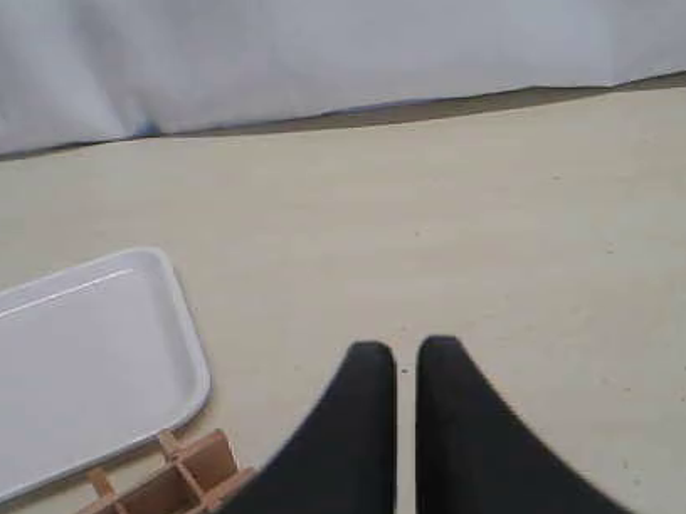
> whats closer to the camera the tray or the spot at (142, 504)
spot at (142, 504)
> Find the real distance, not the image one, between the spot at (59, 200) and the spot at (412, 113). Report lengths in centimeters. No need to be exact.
30
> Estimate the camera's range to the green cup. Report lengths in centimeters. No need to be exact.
Not visible.
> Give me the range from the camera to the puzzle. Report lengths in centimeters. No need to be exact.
37
